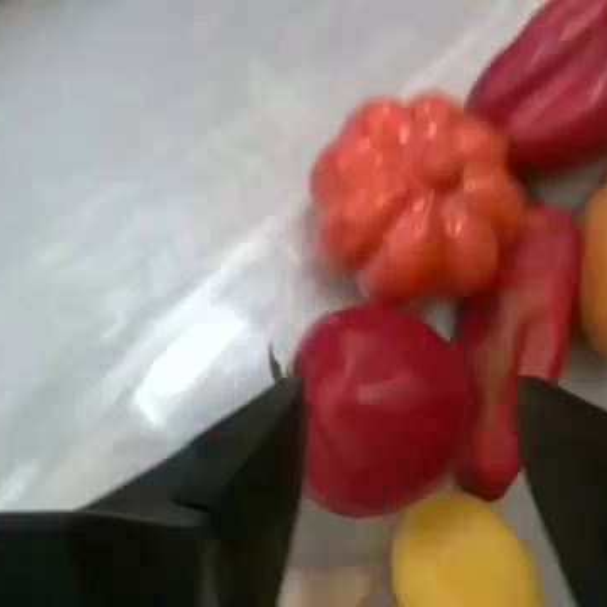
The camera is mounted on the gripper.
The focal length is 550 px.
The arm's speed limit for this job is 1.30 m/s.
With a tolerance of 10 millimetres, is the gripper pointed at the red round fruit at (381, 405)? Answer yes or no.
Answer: No
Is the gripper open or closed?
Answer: The gripper is open, with its fingers apart.
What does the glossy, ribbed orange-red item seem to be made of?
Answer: Possibly shiny plastic
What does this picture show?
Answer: Several red, orange and yellow items that look like fruit and vegetables lie on a pale, shiny surface, with dark gripper fingers at the bottom.
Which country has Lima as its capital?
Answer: Peru
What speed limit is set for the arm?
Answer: 1.30 m/s
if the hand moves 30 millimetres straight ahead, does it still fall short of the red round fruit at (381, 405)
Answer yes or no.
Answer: Yes
